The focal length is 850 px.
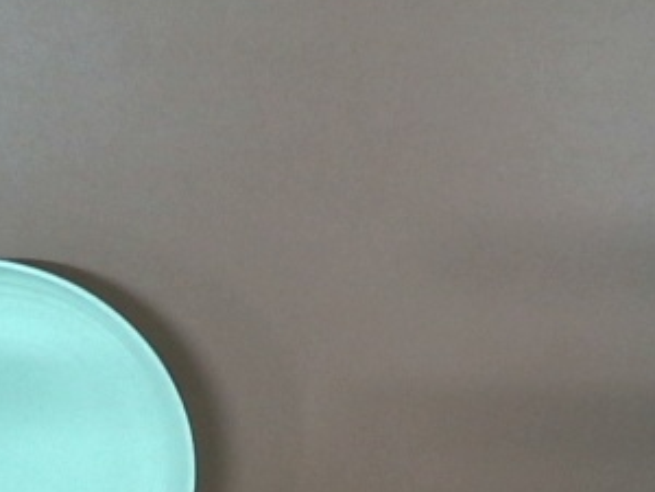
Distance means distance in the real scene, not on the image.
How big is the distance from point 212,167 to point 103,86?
0.204 ft

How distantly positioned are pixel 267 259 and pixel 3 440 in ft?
0.519

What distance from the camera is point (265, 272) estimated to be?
418mm

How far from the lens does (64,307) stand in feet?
1.353

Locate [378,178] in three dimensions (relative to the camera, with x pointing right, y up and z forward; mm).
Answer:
(25, 32, 413)

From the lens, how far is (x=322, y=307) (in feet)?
1.379

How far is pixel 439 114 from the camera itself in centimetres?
40.9

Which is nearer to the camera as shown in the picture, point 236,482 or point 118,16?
point 118,16

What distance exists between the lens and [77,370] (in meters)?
0.419

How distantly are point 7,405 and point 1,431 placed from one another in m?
0.014

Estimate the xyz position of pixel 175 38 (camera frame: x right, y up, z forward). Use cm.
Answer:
(-7.0, 9.6, 40.6)

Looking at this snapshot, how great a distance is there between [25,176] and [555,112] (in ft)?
0.838

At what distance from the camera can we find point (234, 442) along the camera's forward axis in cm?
42.8

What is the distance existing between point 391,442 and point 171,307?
13.0cm

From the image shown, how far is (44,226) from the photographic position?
0.416 m

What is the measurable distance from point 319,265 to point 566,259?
0.405ft

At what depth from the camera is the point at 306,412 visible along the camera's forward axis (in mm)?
426

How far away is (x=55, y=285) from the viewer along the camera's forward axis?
1.290 ft

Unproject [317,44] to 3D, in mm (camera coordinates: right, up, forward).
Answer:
(-4, 94, 406)
